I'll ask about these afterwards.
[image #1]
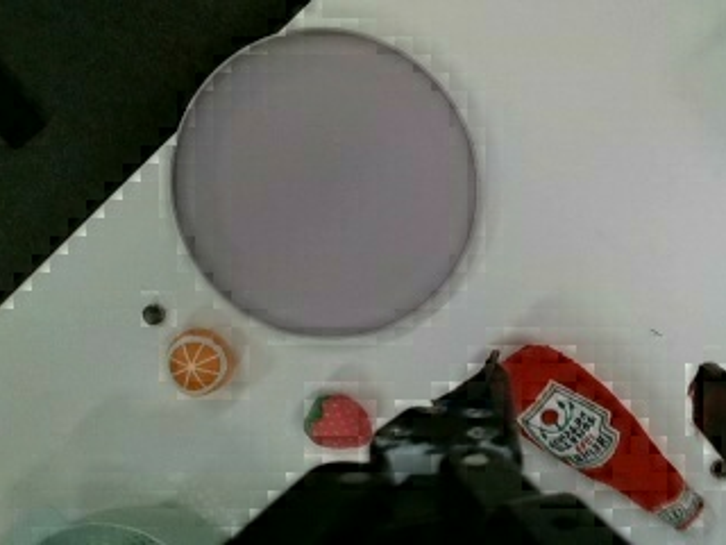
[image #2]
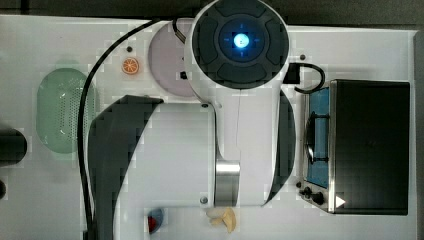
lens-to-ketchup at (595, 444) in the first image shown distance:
56.5cm
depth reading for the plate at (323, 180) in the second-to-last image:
53.8cm
